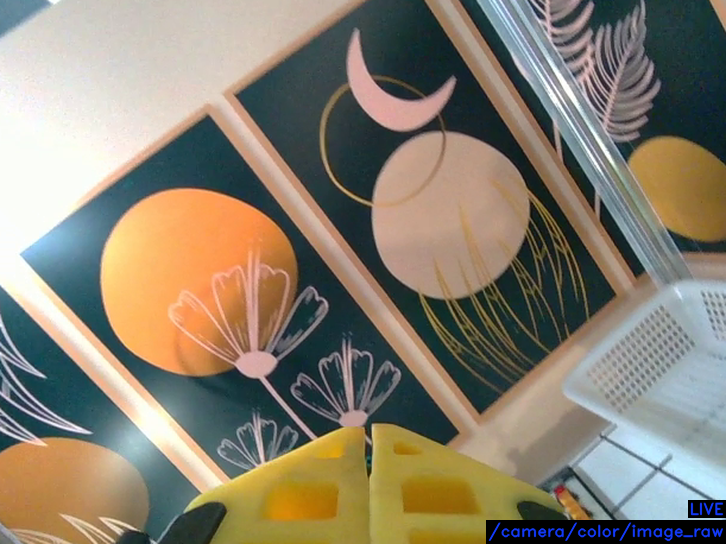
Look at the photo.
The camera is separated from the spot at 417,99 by 69.7cm.
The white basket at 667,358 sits 71.1cm from the camera.
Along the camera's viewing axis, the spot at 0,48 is 57.1cm out.
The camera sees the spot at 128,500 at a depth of 65.0cm.
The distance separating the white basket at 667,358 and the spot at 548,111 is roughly 42.1cm.
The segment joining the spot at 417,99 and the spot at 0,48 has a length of 54.1cm.
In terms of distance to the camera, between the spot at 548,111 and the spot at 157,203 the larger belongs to the spot at 548,111.
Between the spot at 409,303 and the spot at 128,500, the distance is 49.2cm.
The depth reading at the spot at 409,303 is 71.7cm.
